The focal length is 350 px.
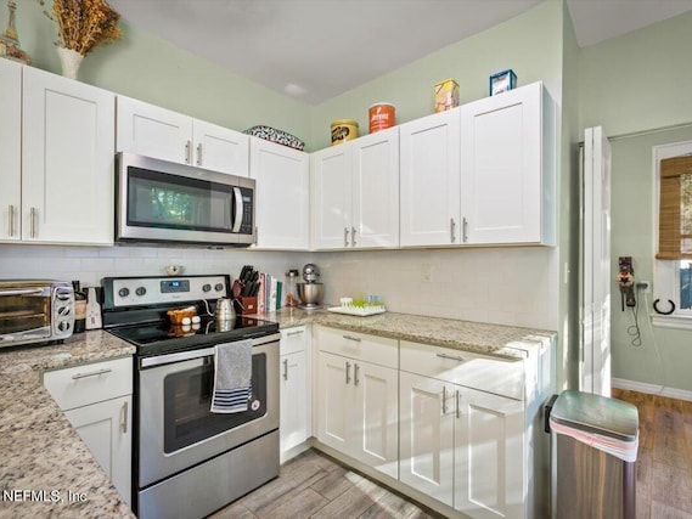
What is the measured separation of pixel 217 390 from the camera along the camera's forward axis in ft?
5.83

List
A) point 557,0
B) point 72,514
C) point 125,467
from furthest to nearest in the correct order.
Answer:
point 557,0
point 125,467
point 72,514

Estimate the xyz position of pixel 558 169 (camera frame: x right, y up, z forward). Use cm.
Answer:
(119, 50, 197)

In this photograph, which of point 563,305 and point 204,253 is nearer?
point 563,305

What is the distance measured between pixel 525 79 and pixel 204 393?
98.7 inches

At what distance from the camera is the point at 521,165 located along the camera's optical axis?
180cm

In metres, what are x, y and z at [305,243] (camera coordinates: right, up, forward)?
(-0.33, 0.13, 2.83)

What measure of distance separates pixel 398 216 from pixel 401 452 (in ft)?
4.54

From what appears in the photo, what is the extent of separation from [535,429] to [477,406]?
290 mm

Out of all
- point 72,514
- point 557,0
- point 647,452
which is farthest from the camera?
point 647,452

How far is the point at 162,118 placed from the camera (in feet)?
6.61

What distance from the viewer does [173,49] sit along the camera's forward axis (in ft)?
7.78

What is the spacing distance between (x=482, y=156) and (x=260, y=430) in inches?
78.5

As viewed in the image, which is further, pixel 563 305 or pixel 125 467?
pixel 563 305

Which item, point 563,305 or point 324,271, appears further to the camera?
point 324,271

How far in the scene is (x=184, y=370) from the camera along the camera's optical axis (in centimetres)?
170

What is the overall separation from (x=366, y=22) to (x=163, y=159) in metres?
1.47

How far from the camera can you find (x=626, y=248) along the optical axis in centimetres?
326

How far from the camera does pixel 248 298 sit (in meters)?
2.54

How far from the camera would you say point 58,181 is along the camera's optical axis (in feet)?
5.46

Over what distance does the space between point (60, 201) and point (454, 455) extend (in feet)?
7.44

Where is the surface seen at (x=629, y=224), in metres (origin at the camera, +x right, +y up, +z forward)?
(2.60, 0.32, 3.25)

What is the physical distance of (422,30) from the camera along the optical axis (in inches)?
88.2
